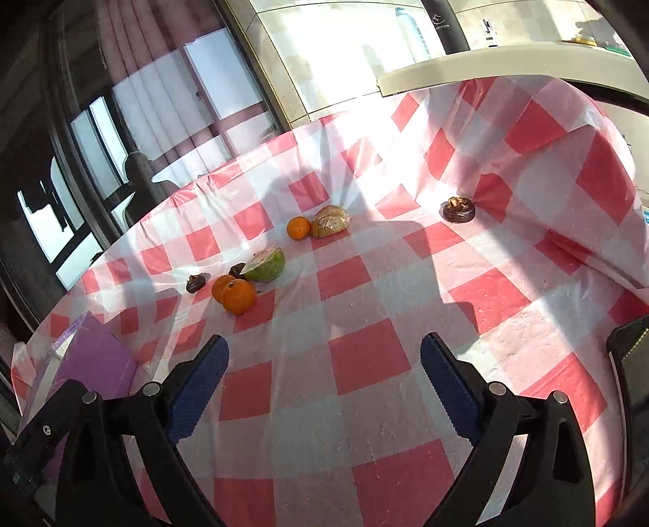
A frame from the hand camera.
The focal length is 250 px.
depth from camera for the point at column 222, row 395 20.2 cm.
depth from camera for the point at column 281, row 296 29.7 cm.
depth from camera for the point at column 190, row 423 6.5 cm.
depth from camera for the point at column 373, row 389 16.1 cm.
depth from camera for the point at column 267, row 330 25.6 cm.
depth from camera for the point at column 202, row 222 40.8 cm.
